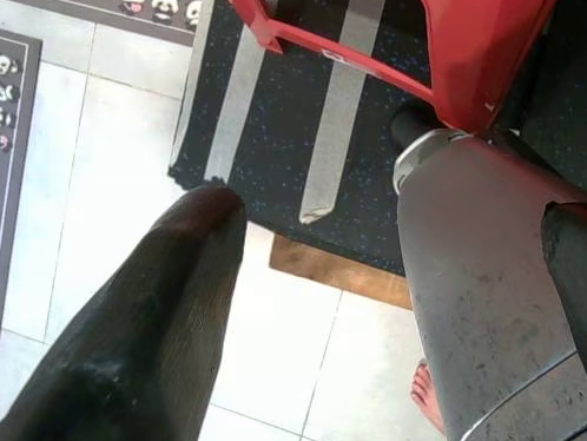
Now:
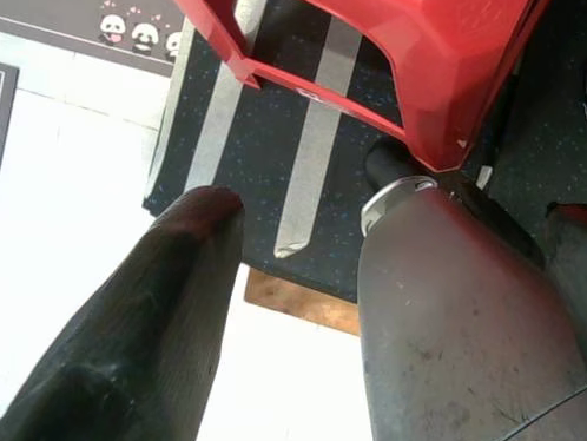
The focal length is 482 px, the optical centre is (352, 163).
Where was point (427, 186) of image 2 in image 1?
[461, 138]
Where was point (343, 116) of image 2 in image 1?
[368, 79]
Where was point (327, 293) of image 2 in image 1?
[352, 258]
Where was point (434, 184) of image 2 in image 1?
[468, 135]
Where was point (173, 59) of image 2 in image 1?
[194, 27]
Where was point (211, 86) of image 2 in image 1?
[233, 52]
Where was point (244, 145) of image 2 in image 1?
[268, 111]
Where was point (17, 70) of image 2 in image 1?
[40, 42]
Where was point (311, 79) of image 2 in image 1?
[336, 40]
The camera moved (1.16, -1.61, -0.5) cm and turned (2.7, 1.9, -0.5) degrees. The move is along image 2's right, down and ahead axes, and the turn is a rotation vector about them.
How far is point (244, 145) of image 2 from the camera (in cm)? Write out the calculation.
Same point in image 1: (268, 111)
Lens distortion: small
With the camera's turn undone = (268, 111) rotated by (-2.7, -1.9, 0.5) degrees = (252, 133)
Disparity in y = 133 − 145 = -12 px
Pixels from centre = 133 − 163 = -30 px
Depth = (focal length × move down − pixels from centre × move ahead) ÷ disparity = (482 × (-1.61) − (-30) × (-0.5)) ÷ (-12) = (-776.02 − 15) ÷ (-12) = -791.02 ÷ (-12) = 65.9 cm
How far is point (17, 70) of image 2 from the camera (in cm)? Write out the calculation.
Same point in image 1: (40, 42)
Lens distortion: small
With the camera's turn undone = (40, 42) rotated by (-2.7, -1.9, 0.5) degrees = (21, 61)
Disparity in y = 61 − 70 = -9 px, too small to triangulate
Depth ≈ 72.7 cm
